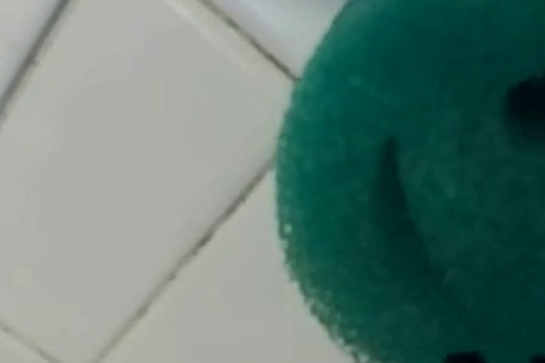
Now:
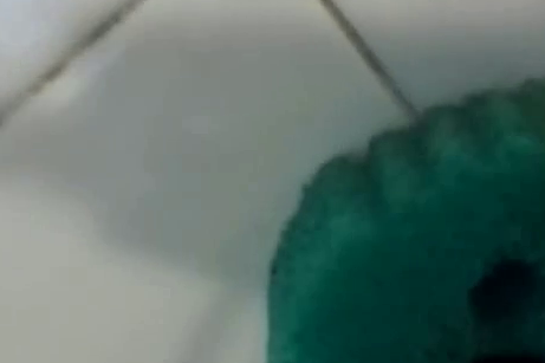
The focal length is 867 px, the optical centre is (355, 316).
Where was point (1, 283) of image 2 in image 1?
out of view
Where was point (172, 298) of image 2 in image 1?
out of view
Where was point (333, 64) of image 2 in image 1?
hidden
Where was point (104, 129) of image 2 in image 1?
[234, 261]
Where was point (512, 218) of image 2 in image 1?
moved
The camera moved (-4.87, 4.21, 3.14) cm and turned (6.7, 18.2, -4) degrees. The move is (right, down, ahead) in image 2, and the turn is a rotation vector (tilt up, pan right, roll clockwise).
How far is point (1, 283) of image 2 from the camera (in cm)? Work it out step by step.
Match in image 1: out of view, so can't triangulate
Estimated depth ≈ 17.8 cm
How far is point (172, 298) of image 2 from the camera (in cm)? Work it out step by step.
Match in image 1: out of view, so can't triangulate
Estimated depth ≈ 18.3 cm
